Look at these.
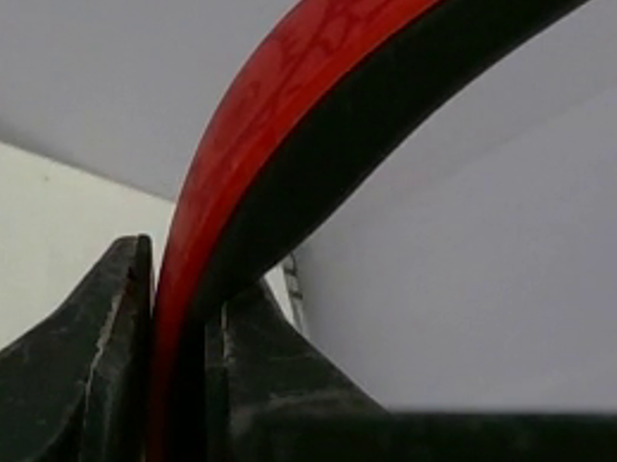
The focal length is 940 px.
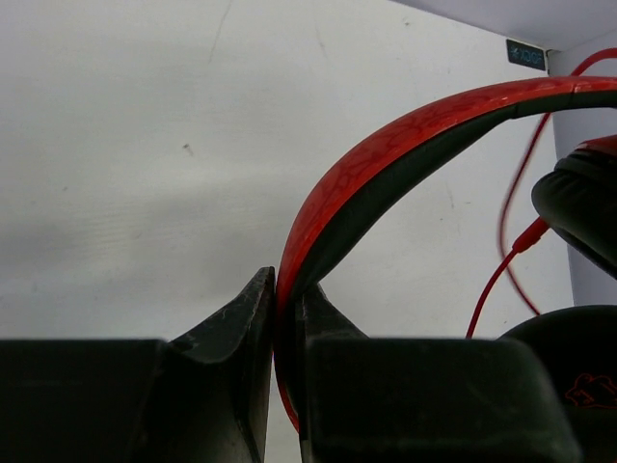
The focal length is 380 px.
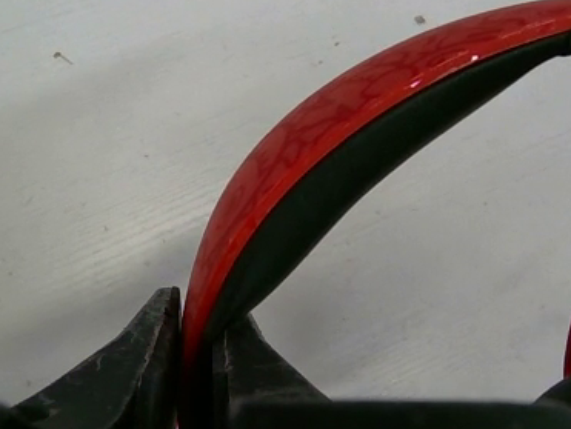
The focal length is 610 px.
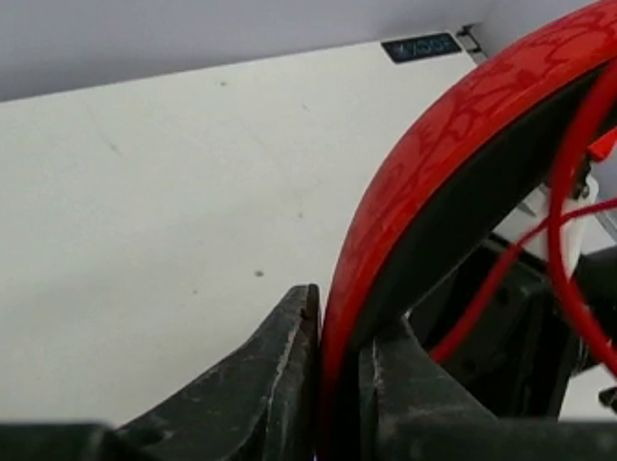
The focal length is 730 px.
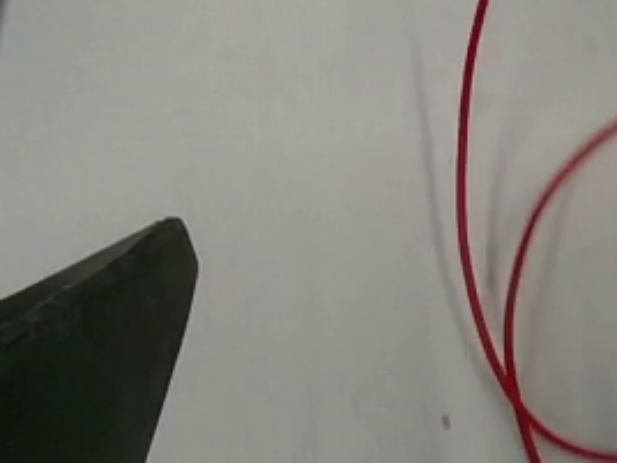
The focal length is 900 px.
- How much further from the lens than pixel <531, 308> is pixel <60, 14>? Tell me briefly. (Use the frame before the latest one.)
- The extra depth of pixel <60, 14> over pixel <531, 308> is 264mm.
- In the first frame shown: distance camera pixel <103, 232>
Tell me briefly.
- The distance between the lens and pixel <103, 232> is 841mm.
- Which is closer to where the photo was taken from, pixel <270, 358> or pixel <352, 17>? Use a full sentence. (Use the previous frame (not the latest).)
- Pixel <270, 358> and pixel <352, 17> differ in depth, and the closer of them is pixel <270, 358>.
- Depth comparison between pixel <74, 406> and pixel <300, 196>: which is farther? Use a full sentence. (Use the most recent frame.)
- Of pixel <74, 406> and pixel <300, 196>, the one farther from the camera is pixel <300, 196>.
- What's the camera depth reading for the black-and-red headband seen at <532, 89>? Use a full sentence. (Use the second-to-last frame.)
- Looking through the camera, the black-and-red headband seen at <532, 89> is about 98mm away.
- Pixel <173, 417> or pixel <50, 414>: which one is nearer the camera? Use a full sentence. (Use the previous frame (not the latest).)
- Between pixel <50, 414> and pixel <173, 417>, the nearer to the camera turns out to be pixel <173, 417>.
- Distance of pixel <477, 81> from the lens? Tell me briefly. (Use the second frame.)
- Pixel <477, 81> appears at a camera distance of 493mm.
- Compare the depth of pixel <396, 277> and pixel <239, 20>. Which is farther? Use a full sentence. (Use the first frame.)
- In terms of distance to the camera, between pixel <396, 277> and pixel <239, 20> the larger belongs to pixel <396, 277>.
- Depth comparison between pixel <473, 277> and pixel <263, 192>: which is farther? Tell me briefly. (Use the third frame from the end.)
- For pixel <473, 277> versus pixel <263, 192>, the deeper object is pixel <473, 277>.
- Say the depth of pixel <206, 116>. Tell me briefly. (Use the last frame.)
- The distance between the lens and pixel <206, 116> is 378mm.
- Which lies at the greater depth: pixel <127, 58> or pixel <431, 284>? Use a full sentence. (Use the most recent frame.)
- Of the pair pixel <127, 58> and pixel <431, 284>, the one farther out is pixel <127, 58>.
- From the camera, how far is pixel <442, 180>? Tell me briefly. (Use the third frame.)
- The camera sees pixel <442, 180> at a depth of 354mm.
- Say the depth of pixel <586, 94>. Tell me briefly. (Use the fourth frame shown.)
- Pixel <586, 94> appears at a camera distance of 98mm.
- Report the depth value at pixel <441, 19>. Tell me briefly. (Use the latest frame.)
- Pixel <441, 19> is at a depth of 358mm.
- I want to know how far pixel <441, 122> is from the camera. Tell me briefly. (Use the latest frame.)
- The range from the camera to pixel <441, 122> is 339mm.
